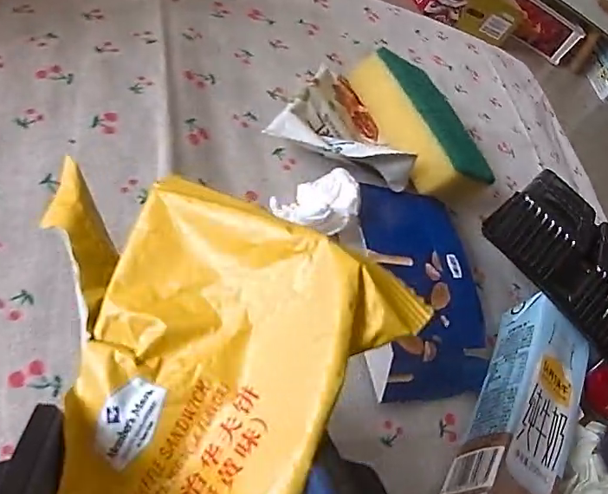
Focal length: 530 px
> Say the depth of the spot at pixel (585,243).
254 mm
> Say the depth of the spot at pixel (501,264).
312 mm
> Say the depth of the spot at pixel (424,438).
228 mm
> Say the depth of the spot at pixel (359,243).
242 mm
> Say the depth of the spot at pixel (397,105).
277 mm
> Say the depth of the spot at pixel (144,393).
106 mm
